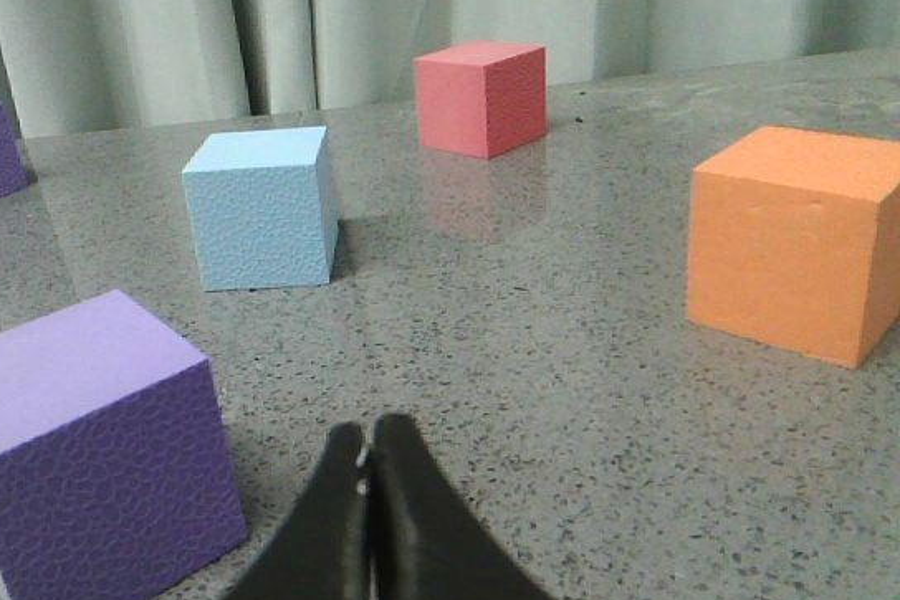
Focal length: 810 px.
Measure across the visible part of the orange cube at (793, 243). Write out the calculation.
Real size ≈ 8.4 cm
Endpoints: (792, 351), (796, 130)
Apparent size = √((796 - 792)² + (351 - 130)²) = 221 px
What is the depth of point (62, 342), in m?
0.224
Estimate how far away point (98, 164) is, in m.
0.598
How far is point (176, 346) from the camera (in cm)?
21.5
